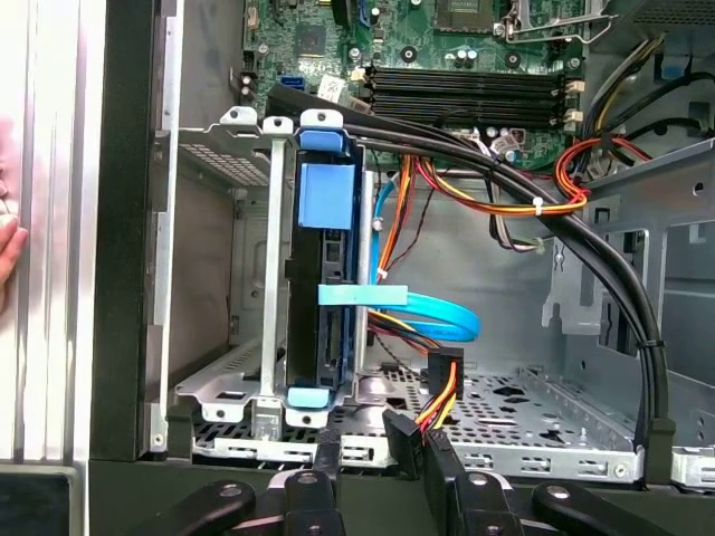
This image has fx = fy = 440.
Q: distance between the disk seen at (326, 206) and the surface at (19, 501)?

About 0.357 meters

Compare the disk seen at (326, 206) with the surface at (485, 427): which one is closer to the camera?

The disk seen at (326, 206)

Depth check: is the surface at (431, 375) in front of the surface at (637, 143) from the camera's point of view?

Yep

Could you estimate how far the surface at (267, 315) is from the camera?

About 0.186 meters

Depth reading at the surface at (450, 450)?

About 0.134 meters

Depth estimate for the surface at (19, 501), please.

About 0.337 meters

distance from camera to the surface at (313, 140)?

About 0.176 meters

